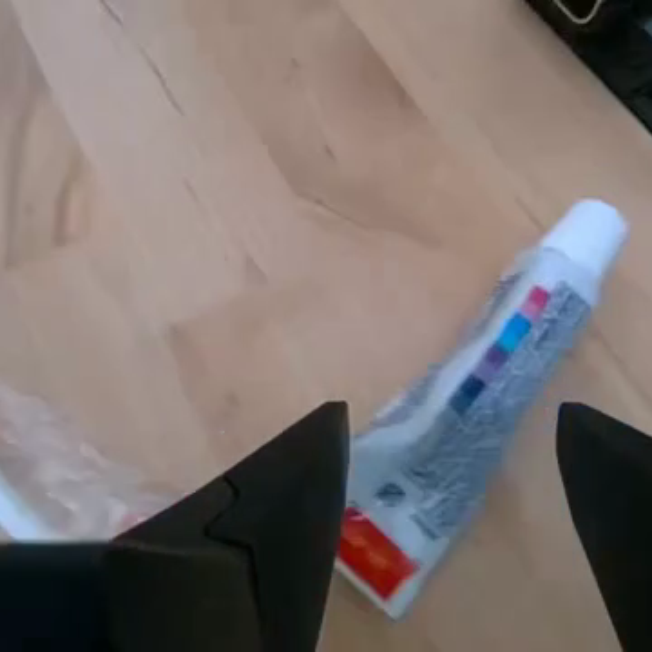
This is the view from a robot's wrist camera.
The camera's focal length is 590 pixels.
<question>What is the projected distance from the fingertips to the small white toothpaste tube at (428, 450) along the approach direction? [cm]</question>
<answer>0.6 cm</answer>
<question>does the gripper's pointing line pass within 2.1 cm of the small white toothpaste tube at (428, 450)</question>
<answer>Yes</answer>
